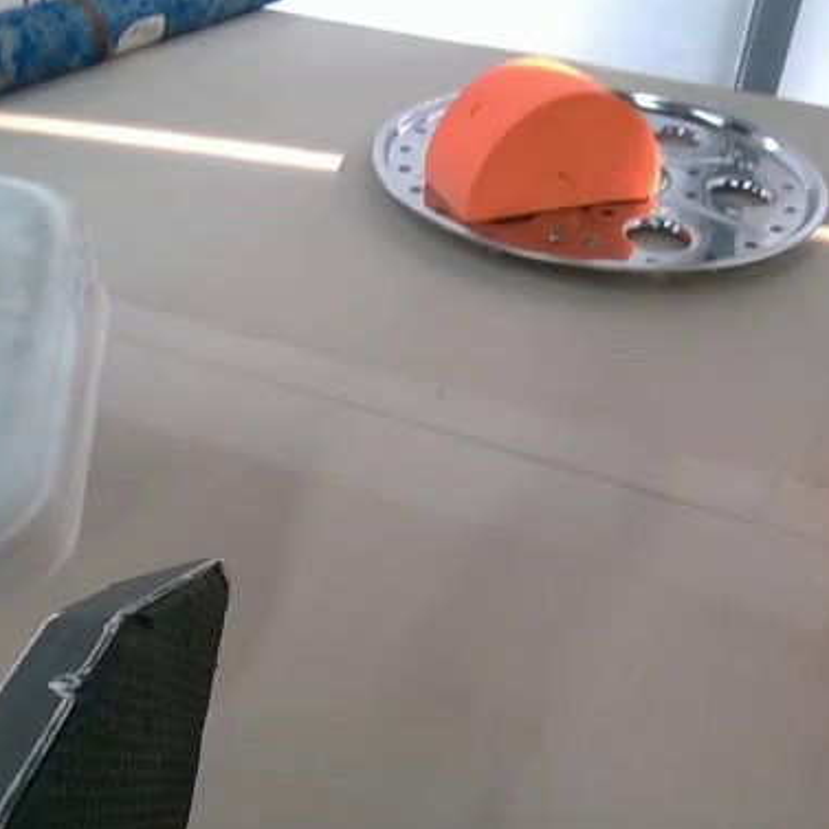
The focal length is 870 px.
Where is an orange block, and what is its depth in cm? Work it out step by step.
Pixel: (537, 137)
Opposite edges: (430, 150), (645, 120)
Apparent size = sqrt((645 - 430)**2 + (150 - 120)**2) = 217 px
Real size ~ 8.9 cm
Distance from the camera = focal length * real size / apparent size = 870 * 8.9 / 217 = 35.7 cm
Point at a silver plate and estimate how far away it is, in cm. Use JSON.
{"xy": [737, 201], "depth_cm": 39.4}
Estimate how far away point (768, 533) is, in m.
0.236
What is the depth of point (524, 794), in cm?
17.1
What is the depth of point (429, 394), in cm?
27.4
